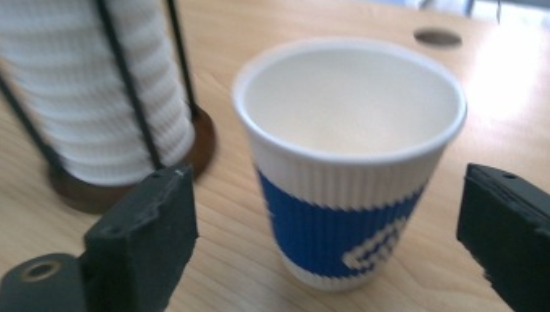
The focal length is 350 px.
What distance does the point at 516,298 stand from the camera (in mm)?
73

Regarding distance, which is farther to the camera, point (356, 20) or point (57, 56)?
point (356, 20)

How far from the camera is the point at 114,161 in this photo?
0.635 feet

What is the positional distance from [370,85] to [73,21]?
12.7 cm

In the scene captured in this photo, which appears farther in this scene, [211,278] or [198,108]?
[198,108]

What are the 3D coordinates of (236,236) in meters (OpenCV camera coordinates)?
(-0.021, 0.043, 0.191)

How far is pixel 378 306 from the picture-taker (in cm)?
15.7

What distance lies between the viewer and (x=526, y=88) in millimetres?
287

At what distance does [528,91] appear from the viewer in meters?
0.284

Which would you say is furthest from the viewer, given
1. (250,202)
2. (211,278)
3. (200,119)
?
(200,119)

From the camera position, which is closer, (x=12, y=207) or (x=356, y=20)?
(x=12, y=207)

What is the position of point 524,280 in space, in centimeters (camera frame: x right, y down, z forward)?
(5.2, 2.6, 7.0)

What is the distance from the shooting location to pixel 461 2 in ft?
6.531

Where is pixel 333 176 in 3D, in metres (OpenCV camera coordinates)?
(0.018, 0.006, 0.106)

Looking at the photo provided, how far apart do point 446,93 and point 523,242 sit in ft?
0.243

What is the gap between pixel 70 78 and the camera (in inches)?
6.36

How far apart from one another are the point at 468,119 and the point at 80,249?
0.883ft

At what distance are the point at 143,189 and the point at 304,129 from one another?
9.7 centimetres

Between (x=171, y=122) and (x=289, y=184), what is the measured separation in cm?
11.4

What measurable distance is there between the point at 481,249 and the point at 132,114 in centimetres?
16.1

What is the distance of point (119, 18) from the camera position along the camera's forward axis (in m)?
0.156

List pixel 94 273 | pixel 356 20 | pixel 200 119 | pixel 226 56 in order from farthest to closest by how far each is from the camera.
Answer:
pixel 356 20, pixel 226 56, pixel 200 119, pixel 94 273

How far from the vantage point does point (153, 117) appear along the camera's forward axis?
193mm
